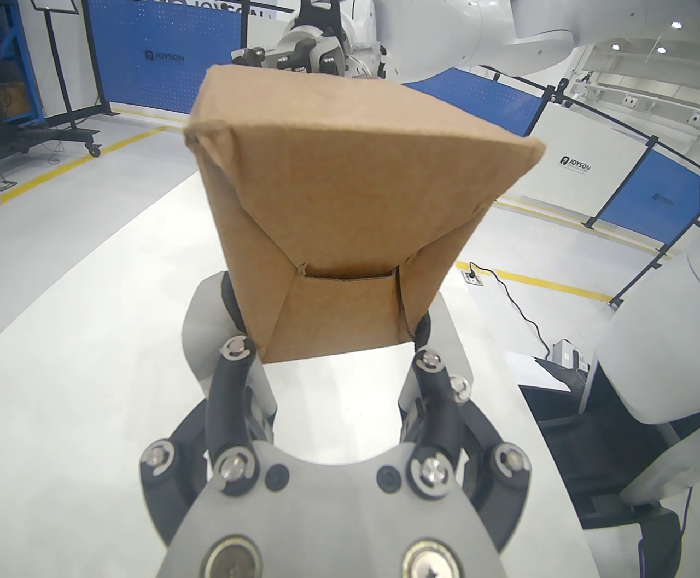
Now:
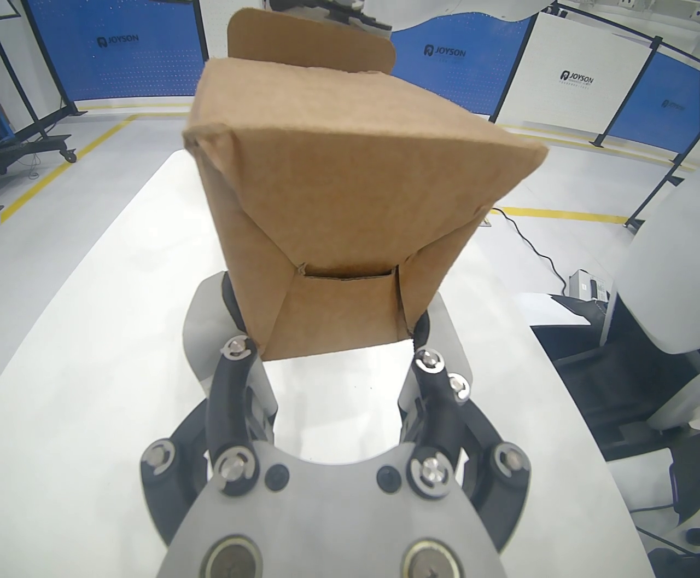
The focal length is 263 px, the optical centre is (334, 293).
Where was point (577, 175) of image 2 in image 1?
[567, 251]
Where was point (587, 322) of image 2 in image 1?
[568, 388]
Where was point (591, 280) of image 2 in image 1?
[574, 351]
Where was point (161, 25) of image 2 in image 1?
[207, 53]
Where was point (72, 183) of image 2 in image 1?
[90, 175]
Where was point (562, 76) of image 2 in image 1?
[562, 161]
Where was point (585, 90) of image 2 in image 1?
[582, 175]
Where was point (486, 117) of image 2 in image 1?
hidden
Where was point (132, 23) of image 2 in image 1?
[181, 45]
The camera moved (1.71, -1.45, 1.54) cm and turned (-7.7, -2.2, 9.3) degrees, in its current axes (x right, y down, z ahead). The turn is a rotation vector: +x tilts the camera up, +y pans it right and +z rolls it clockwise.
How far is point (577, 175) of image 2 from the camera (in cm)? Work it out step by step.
Same point in image 1: (567, 251)
Lens distortion: too large to triangulate
Depth ≈ 220.5 cm
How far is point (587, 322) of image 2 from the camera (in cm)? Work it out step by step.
Same point in image 1: (568, 388)
Lens distortion: too large to triangulate
Depth ≈ 64.9 cm
